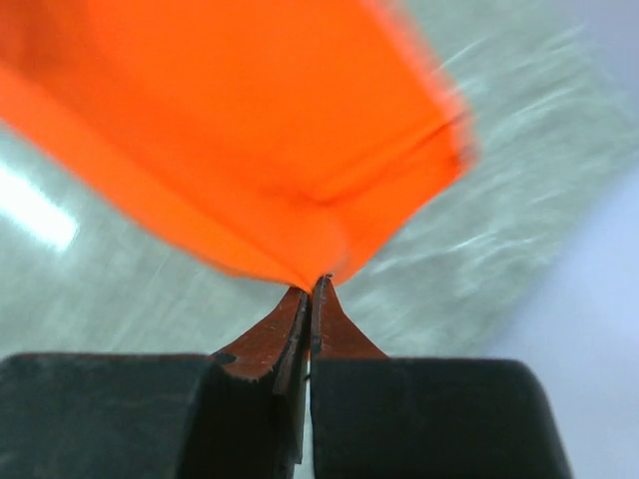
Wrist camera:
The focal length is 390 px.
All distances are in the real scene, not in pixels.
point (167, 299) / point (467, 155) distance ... 36 cm
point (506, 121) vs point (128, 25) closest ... Point (128, 25)
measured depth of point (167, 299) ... 37 cm
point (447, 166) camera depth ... 44 cm
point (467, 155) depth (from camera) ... 45 cm
